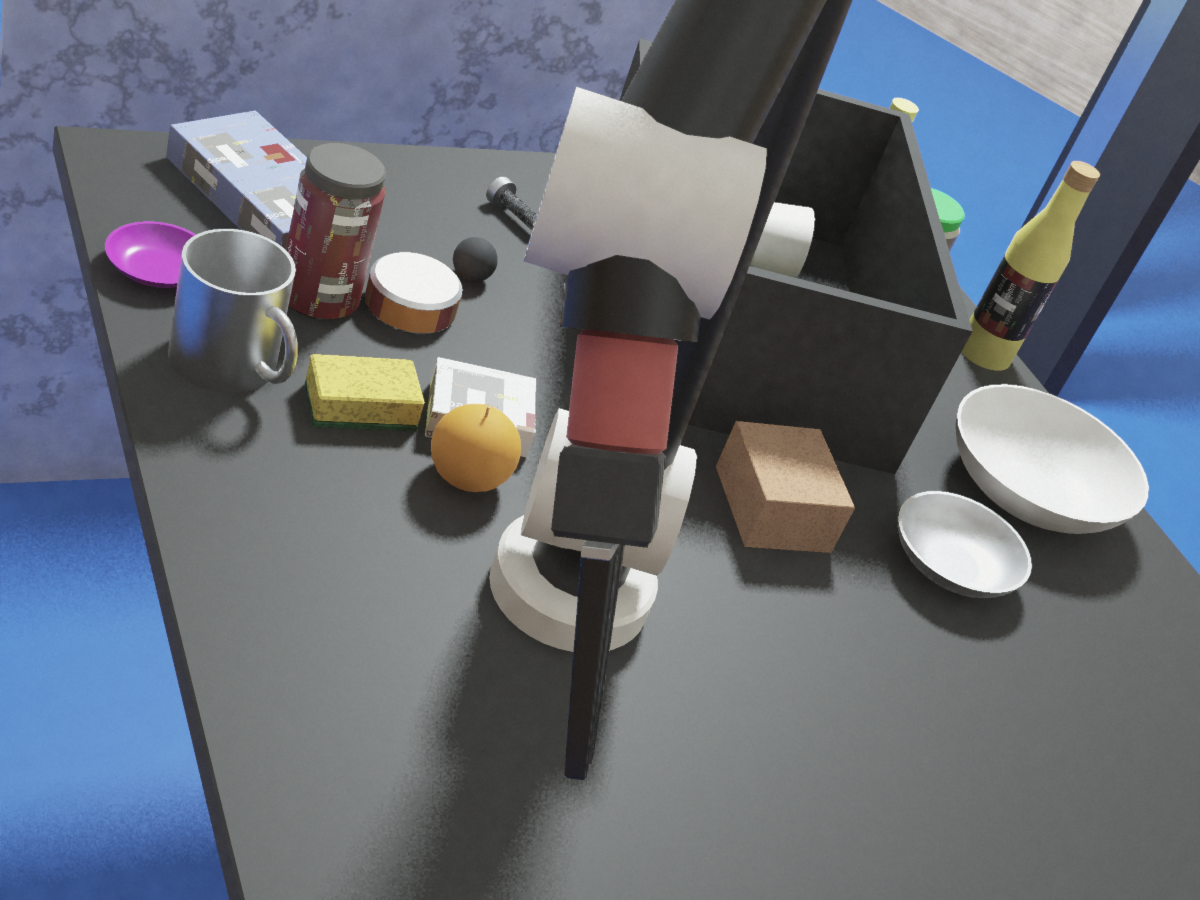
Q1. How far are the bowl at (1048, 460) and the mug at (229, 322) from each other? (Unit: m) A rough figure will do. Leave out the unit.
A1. 0.8

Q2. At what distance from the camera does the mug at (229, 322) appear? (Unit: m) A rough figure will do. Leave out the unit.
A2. 1.2

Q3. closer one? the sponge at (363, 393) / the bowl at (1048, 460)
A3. sponge

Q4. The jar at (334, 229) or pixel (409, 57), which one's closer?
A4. jar at (334, 229)

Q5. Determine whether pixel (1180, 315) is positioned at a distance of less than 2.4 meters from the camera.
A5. no

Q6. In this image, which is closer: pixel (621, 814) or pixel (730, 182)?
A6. pixel (730, 182)

